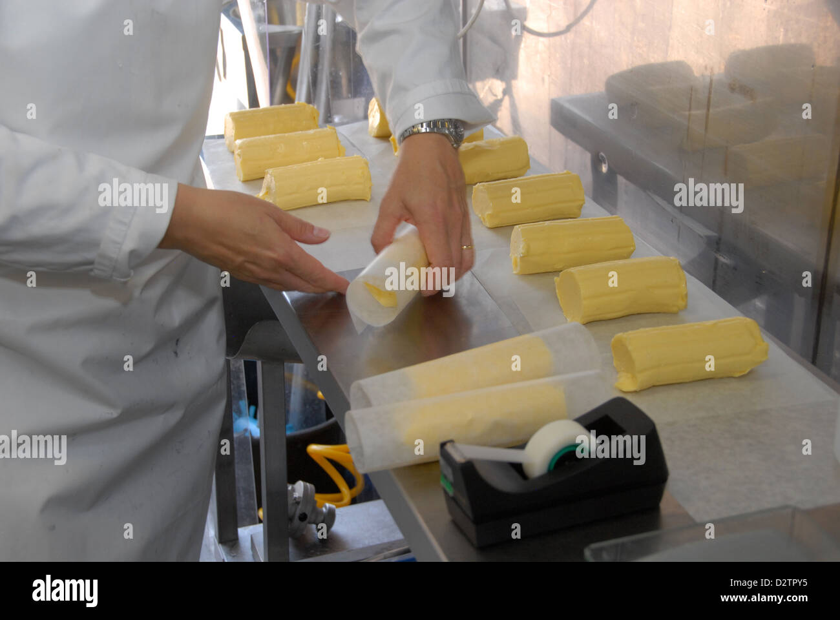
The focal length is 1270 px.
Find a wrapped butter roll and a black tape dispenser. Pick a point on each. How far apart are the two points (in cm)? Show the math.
Wrapped butter roll: pixel (468, 418), depth ≈ 97.4 cm
Black tape dispenser: pixel (556, 475), depth ≈ 90.8 cm
Difference across the image ≈ 7.0 cm
Depth difference = 97.4 − 90.8 = 6.6 cm
Distance = √(difference across the image² + depth difference²) = √(7.0² + 6.6²) = 9.6 cm
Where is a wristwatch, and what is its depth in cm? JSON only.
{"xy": [437, 128], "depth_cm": 129.7}
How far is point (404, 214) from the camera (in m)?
1.222
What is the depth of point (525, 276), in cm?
129.6
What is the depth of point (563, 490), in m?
0.904
